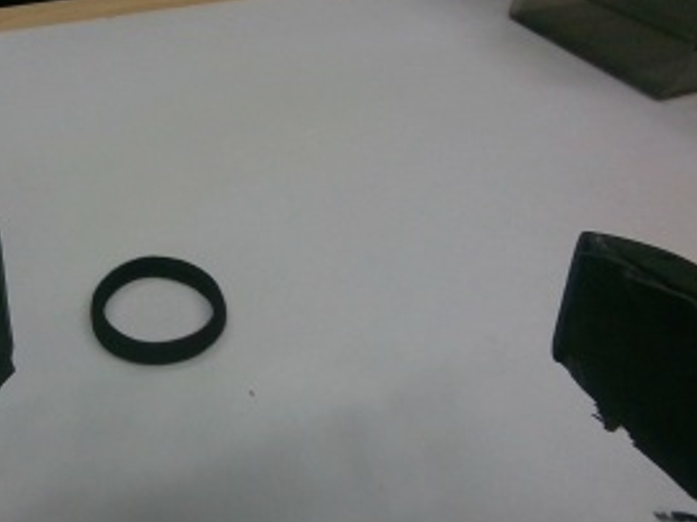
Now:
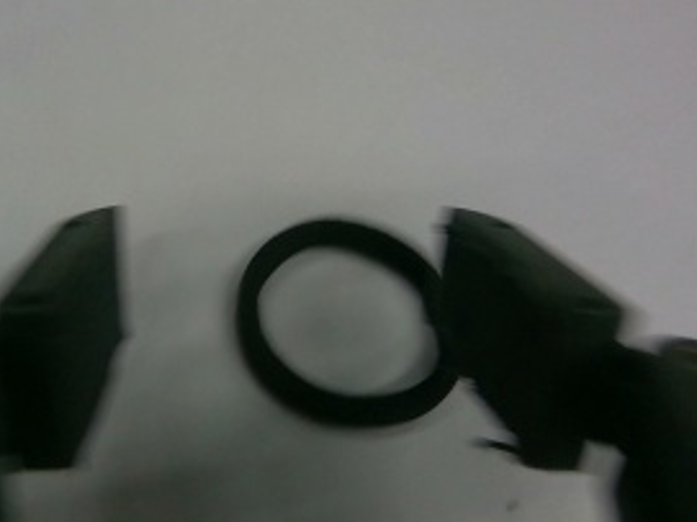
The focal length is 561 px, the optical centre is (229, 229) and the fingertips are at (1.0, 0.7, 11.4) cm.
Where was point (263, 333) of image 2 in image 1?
[106, 322]
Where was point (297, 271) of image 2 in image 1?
[129, 292]
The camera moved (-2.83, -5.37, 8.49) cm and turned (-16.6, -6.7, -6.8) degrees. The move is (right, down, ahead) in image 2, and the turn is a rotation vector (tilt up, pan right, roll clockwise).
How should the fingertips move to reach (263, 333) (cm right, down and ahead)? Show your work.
Same point in image 1: (106, 322)
Lens distortion: small
Corrected for the turn = (106, 322) rotated by (16.6, 6.7, 6.8) degrees = (174, 147)
Disparity in y = 147 − 333 = -186 px
Pixels from centre = 147 − 229 = -82 px
Depth = (focal length × move down − pixels from centre × move ahead) ÷ disparity = (561 × (-5.37) − (-82) × 8.49) ÷ (-186) = (-3012.57 − (-696.18)) ÷ (-186) = -2316.39 ÷ (-186) = 12.5 cm
Right of the camera = (x − centre x) × depth ÷ focal length = (263 − 229) × 12.5 ÷ 561 = 0.8 cm
Down from the camera = (y − centre y) × depth ÷ focal length = (333 − 229) × 12.5 ÷ 561 = 2.3 cm
Offset = (right, down, depth) − fingertips = (0.8, 2.3, 12.5) − (1.0, 0.7, 11.4) = (-0.2, 1.6, 1.1) cm
If I closed now, would that point be between the fingertips? no
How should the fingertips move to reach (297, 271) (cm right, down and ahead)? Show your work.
Same point in image 1: (129, 292)
Lens distortion: small
Corrected for the turn = (129, 292) rotated by (16.6, 6.7, 6.8) degrees = (198, 120)
Disparity in y = 120 − 271 = -151 px
Pixels from centre = 120 − 229 = -109 px
Depth = (focal length × move down − pixels from centre × move ahead) ÷ disparity = (561 × (-5.37) − (-109) × 8.49) ÷ (-151) = (-3012.57 − (-925.41)) ÷ (-151) = -2087.16 ÷ (-151) = 13.8 cm
Right of the camera = (x − centre x) × depth ÷ focal length = (297 − 229) × 13.8 ÷ 561 = 1.7 cm
Down from the camera = (y − centre y) × depth ÷ focal length = (271 − 229) × 13.8 ÷ 561 = 1.0 cm
Offset = (right, down, depth) − fingertips = (1.7, 1.0, 13.8) − (1.0, 0.7, 11.4) = (0.7, 0.3, 2.4) cm
If I closed now, would that point be between the fingertips? no
